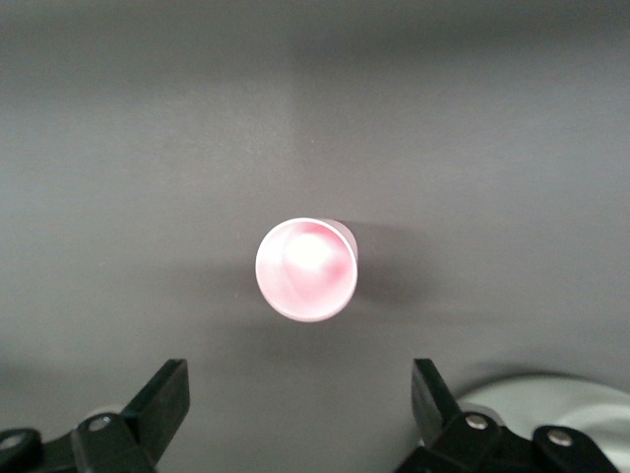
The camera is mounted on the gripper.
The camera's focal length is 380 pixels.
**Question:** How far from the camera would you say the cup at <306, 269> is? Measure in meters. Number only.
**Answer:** 0.343

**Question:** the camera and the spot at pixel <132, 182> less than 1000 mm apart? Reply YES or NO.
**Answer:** YES

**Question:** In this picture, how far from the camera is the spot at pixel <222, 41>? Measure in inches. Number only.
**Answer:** 14.0

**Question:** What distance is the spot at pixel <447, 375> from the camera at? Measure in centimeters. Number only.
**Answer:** 34.8

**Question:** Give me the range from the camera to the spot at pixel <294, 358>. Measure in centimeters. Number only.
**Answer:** 38.2

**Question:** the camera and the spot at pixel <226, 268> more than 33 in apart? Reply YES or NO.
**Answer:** NO

